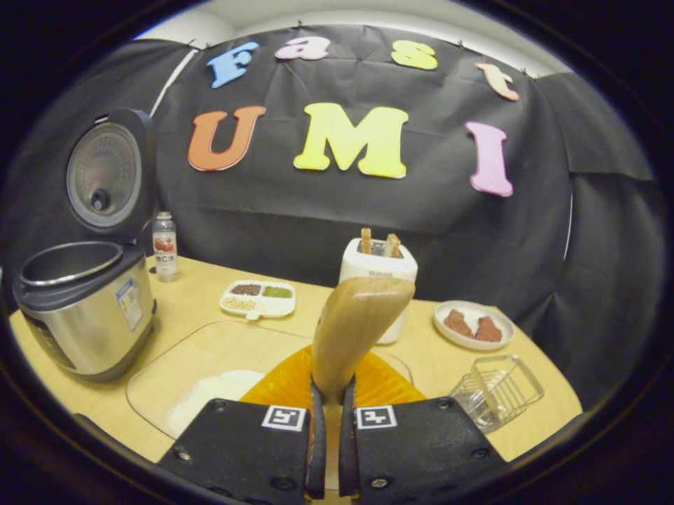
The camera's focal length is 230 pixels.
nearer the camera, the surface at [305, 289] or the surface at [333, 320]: the surface at [333, 320]
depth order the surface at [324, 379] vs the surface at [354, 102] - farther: the surface at [354, 102]
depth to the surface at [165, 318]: 316 mm
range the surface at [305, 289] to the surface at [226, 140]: 636 mm
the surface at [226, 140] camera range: 632 mm
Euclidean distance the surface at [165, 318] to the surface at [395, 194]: 689 mm
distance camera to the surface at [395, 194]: 648 mm
